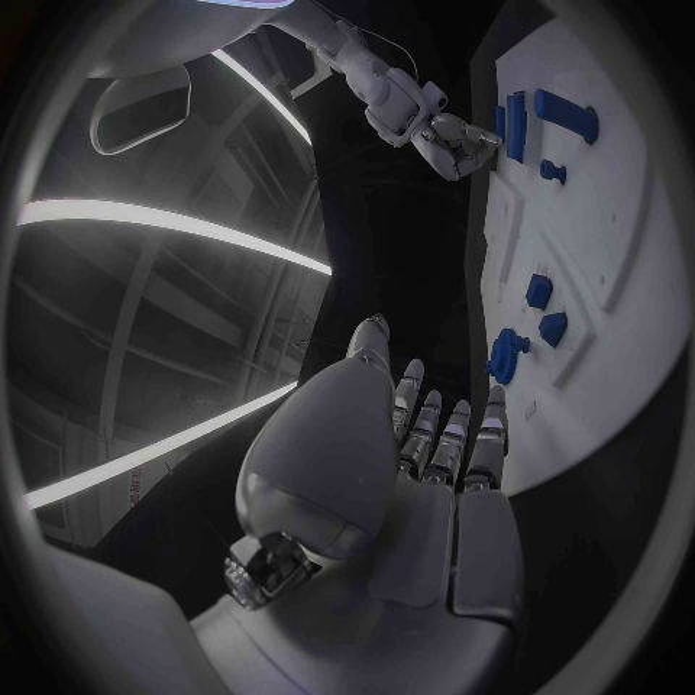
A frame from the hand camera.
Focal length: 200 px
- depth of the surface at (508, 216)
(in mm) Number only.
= 186
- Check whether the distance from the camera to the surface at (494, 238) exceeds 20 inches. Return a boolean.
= false
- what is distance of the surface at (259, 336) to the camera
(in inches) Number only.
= 90.5
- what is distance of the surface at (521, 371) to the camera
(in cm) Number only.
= 16.9
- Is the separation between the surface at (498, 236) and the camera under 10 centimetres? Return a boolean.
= false
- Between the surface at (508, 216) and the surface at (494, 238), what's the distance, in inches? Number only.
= 2.7
